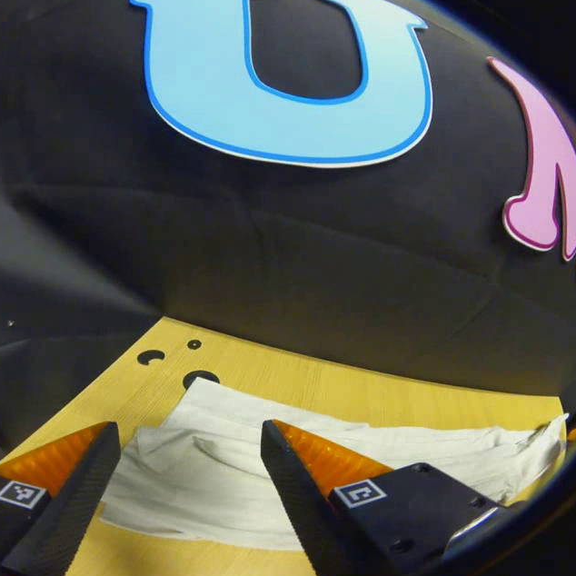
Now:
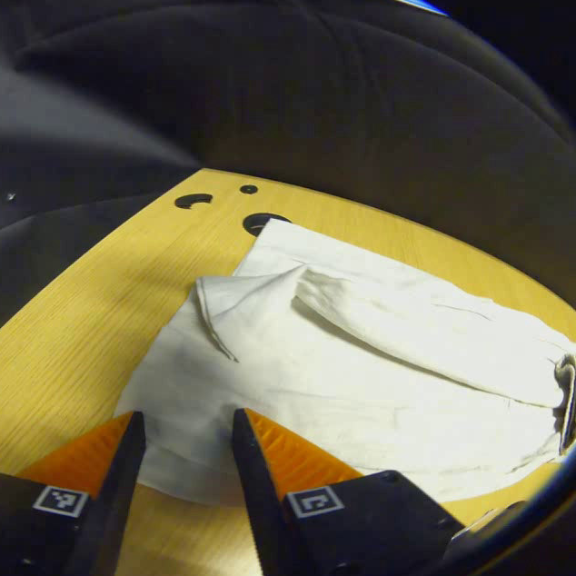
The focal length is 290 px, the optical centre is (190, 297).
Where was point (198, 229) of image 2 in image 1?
[151, 385]
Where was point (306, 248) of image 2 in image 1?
[220, 404]
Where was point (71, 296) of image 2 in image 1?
[67, 430]
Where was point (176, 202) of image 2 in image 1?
[138, 357]
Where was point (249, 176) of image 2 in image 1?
[196, 327]
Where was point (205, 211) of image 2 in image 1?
[158, 367]
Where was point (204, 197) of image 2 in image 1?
[159, 354]
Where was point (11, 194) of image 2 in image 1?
[10, 322]
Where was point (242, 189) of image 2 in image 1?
[188, 344]
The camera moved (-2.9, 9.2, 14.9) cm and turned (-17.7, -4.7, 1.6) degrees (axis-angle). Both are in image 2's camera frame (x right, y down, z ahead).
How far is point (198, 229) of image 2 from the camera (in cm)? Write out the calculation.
Same point in image 1: (151, 385)
Lens distortion: too large to triangulate
Depth by eye ≈ 28.3 cm
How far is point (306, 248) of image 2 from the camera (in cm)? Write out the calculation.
Same point in image 1: (220, 404)
Lens distortion: too large to triangulate
Depth by eye ≈ 23.9 cm
